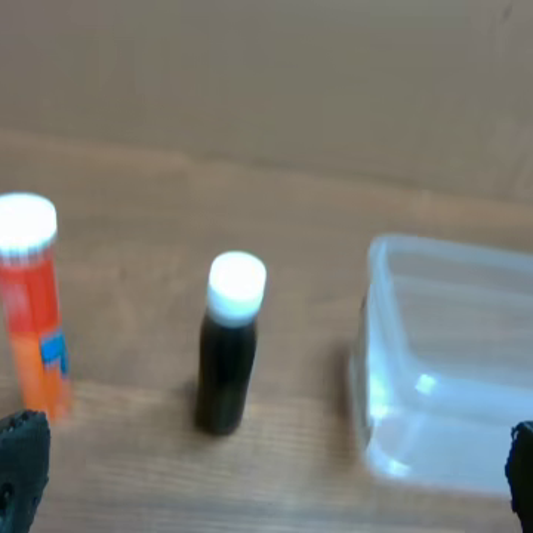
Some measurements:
1. how much further forward from the gripper tips to the dark bottle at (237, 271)
I'd say 15.3 cm.
2. Follow the gripper's pointing line: does it get within 2 cm of the dark bottle? Write 1 for yes and 0 for no.
0
